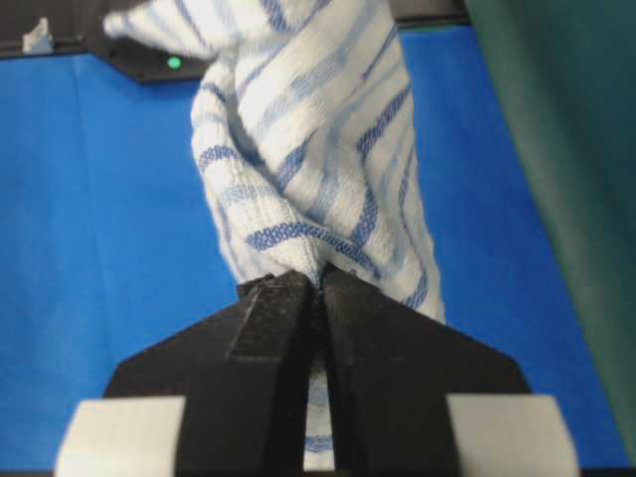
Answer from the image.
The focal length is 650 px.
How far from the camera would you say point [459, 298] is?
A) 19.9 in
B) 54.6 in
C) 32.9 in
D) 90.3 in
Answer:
A) 19.9 in
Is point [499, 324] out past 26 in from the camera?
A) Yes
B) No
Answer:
B) No
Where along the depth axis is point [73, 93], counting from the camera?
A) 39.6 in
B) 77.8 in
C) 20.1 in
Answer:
C) 20.1 in
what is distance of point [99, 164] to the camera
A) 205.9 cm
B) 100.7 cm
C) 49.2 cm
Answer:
C) 49.2 cm
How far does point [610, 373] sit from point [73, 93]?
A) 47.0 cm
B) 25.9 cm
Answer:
A) 47.0 cm
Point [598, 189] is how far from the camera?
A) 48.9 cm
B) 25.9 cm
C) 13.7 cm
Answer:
A) 48.9 cm
